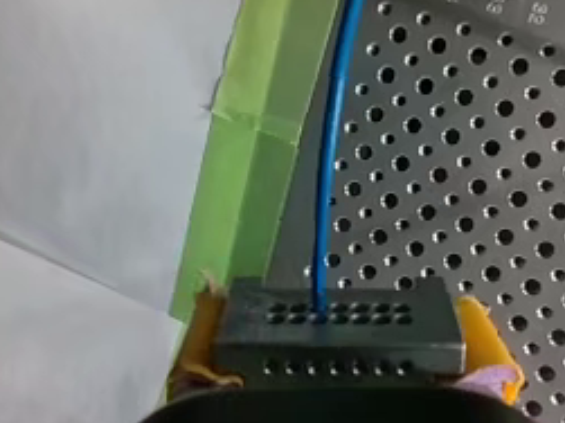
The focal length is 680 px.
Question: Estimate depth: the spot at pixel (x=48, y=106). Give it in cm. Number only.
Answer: 40.3

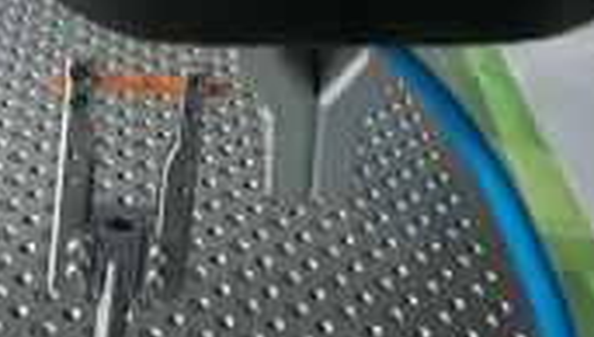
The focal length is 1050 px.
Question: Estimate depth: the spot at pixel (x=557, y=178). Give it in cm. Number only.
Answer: 56.0

